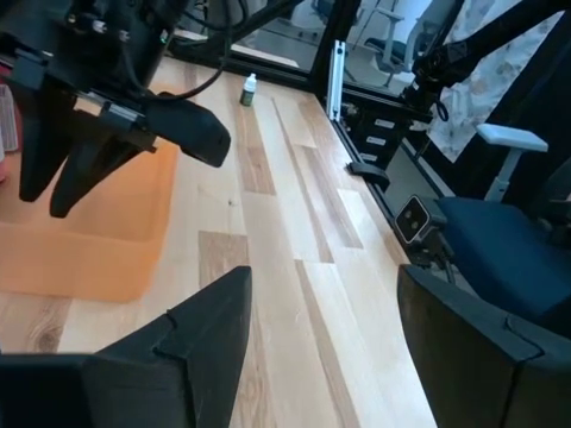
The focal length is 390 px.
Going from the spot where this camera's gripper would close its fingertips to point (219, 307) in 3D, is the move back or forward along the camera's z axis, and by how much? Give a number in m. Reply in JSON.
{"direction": "back", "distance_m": 0.031}

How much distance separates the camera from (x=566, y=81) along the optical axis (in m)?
1.80

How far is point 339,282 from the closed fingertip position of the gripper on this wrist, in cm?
26.4

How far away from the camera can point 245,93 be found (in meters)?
0.61

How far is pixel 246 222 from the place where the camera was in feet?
1.29

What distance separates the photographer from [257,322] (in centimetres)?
30.1

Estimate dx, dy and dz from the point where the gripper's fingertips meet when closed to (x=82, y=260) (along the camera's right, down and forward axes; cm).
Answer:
(-13.9, 0.9, 13.3)

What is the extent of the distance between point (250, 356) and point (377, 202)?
0.981 feet

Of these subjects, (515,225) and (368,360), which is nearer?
(368,360)

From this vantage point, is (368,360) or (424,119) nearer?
(368,360)

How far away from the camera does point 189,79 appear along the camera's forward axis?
633mm

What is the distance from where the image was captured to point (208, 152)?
0.799 feet

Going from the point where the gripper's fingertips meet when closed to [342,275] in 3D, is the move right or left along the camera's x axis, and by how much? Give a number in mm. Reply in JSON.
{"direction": "right", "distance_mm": 43}

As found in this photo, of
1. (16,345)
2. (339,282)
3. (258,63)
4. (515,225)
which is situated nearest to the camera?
(16,345)

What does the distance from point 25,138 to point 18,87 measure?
3.2cm

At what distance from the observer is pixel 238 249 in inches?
14.11

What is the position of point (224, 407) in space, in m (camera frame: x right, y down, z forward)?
(-0.013, 0.041, 0.080)

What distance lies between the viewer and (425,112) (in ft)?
2.79

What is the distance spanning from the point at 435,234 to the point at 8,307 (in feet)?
1.25

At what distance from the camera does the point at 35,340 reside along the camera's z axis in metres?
0.24

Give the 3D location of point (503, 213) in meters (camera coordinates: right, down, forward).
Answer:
(0.703, -0.002, 1.220)

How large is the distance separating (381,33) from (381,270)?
11.645 feet

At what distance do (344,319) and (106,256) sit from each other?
19.7 centimetres

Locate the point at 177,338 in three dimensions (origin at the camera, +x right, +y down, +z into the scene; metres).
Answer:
(-0.018, 0.021, 0.065)

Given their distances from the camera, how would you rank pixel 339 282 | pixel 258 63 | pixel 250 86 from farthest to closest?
pixel 258 63, pixel 250 86, pixel 339 282

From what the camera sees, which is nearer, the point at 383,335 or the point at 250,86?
the point at 383,335

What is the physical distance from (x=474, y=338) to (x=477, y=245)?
3.431 ft
